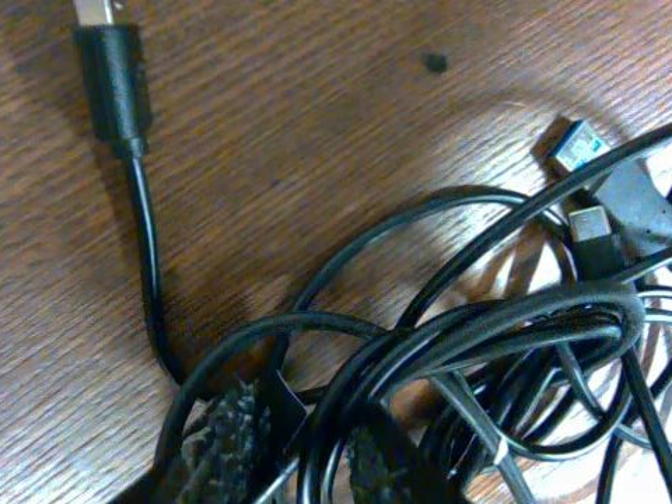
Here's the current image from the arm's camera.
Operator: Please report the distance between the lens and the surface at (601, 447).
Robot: 14 centimetres
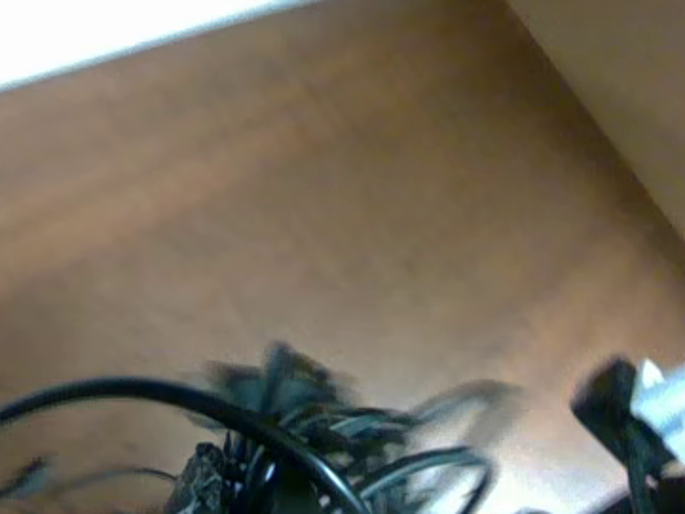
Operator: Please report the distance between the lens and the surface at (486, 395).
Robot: 60 centimetres
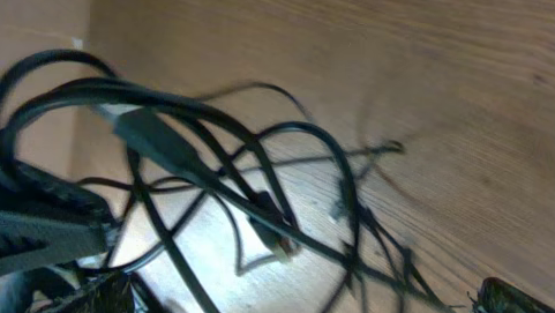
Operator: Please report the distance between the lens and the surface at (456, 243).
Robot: 28 centimetres
